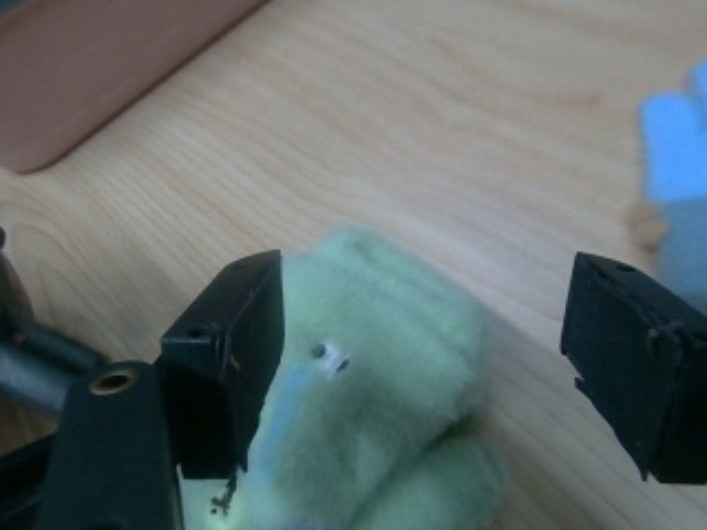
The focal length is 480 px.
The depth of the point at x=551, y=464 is 139 millimetres.
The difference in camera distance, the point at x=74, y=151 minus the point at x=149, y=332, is 85 millimetres.
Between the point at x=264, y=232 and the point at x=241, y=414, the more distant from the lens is the point at x=264, y=232.
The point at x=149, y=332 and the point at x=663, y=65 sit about 254 millimetres from each other.
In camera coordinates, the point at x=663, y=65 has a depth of 206 millimetres.
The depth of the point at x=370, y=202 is 210 millimetres.
